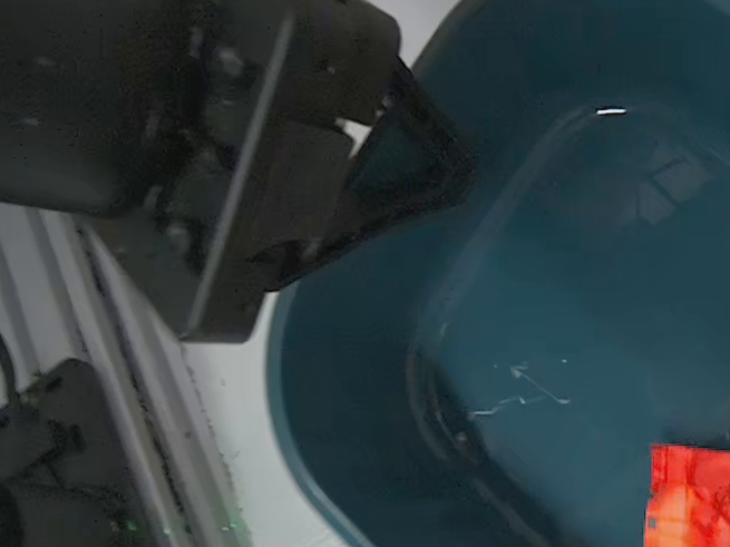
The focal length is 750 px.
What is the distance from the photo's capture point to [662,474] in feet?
0.84

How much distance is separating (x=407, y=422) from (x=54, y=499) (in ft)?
0.55

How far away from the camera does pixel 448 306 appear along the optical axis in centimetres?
32.5

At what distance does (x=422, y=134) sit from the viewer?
21.7 centimetres

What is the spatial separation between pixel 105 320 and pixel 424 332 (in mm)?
193

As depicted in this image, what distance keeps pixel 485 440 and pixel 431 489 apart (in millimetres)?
36

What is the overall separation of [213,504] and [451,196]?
207 mm

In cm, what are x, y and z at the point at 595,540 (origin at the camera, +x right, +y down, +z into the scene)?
(9.3, 10.0, 28.0)

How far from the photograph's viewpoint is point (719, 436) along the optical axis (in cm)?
26.6

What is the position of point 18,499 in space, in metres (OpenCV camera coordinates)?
(-0.143, 0.092, 0.346)

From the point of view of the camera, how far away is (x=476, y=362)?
31.5 cm

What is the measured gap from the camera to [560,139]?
31.7cm

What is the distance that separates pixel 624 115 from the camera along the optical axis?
310 mm

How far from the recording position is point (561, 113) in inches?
12.30

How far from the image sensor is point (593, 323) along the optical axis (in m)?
0.30

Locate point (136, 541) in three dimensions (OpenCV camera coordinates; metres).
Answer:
(-0.104, 0.121, 0.375)

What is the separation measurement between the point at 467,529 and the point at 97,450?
211mm
